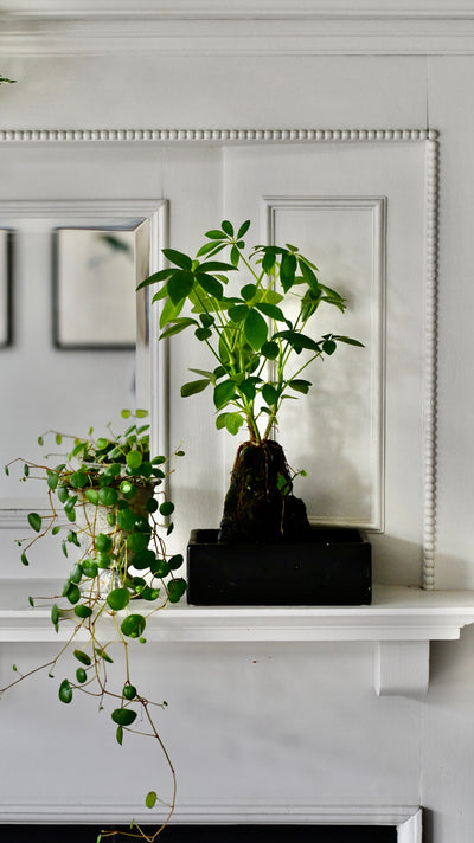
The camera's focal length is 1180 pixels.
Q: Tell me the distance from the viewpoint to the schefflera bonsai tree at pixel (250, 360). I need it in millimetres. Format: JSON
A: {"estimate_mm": 1527}
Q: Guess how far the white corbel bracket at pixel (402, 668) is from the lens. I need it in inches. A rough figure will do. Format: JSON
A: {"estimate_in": 61}
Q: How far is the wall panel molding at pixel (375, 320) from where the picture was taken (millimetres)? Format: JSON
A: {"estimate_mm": 1614}
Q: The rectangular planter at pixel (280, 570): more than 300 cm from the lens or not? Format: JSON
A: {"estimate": false}
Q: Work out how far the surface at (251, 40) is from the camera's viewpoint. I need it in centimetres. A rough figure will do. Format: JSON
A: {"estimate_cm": 159}
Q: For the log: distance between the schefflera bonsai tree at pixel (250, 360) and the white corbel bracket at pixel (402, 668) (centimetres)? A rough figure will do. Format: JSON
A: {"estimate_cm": 46}
